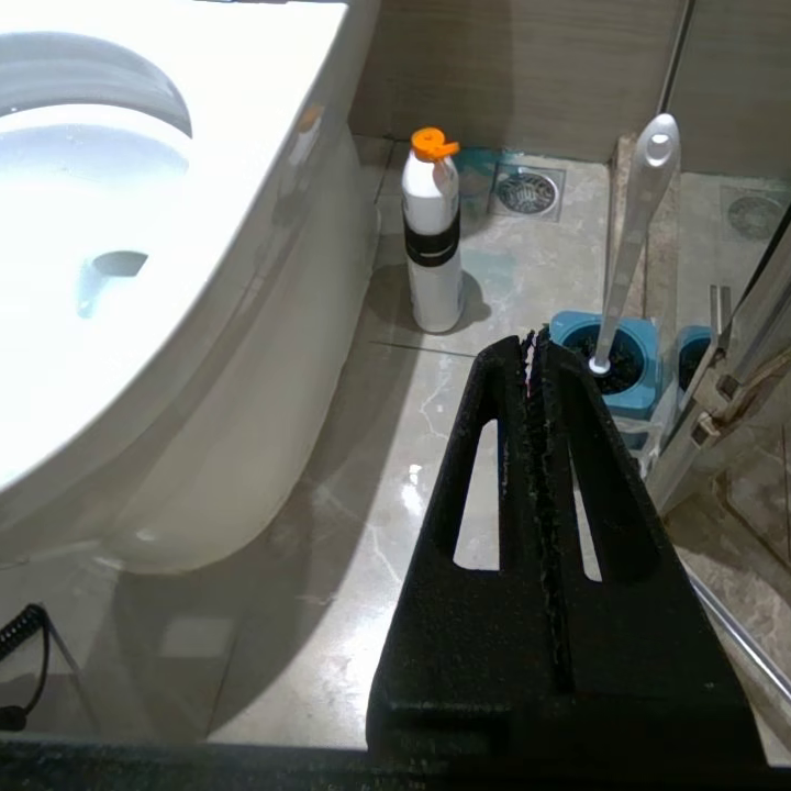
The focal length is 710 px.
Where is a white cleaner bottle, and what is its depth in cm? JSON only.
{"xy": [431, 174], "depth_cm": 66.6}
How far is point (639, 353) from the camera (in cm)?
64.4
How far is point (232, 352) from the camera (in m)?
0.50
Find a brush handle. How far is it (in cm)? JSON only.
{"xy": [659, 141], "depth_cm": 40.5}
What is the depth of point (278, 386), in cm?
68.6
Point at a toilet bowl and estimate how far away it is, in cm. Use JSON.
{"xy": [64, 215], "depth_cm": 62.2}
